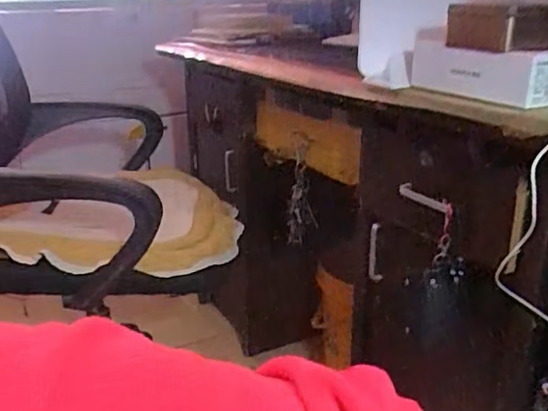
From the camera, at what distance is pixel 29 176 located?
79.8cm

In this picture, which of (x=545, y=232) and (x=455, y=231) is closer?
(x=545, y=232)

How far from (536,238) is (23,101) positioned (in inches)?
45.32

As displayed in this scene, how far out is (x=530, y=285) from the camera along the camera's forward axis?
64.4cm

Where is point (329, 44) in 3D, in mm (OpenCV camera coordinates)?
(118, -343, 1220)

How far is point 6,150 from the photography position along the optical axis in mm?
1444

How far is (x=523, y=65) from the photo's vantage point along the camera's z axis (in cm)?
58.4

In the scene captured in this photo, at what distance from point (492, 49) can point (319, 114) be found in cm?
45.6

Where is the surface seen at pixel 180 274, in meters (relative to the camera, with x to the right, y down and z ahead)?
(-0.150, 0.111, 0.912)

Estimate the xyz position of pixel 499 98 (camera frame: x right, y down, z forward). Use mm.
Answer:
(240, -114, 616)

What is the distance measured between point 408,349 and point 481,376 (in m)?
0.097

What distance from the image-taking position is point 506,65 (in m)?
0.604

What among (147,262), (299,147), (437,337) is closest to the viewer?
(437,337)

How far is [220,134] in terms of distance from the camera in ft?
5.201

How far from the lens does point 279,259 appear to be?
50.10 inches

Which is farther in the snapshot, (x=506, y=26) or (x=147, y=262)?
(x=147, y=262)

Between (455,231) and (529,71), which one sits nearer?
(529,71)

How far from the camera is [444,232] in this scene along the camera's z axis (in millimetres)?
731

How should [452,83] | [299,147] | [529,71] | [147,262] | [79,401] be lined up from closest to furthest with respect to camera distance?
[79,401] < [529,71] < [452,83] < [147,262] < [299,147]

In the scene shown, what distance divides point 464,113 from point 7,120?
3.680 ft

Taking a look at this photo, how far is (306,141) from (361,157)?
16.9 cm

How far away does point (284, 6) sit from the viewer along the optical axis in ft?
4.957

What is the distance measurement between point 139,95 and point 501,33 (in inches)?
58.74
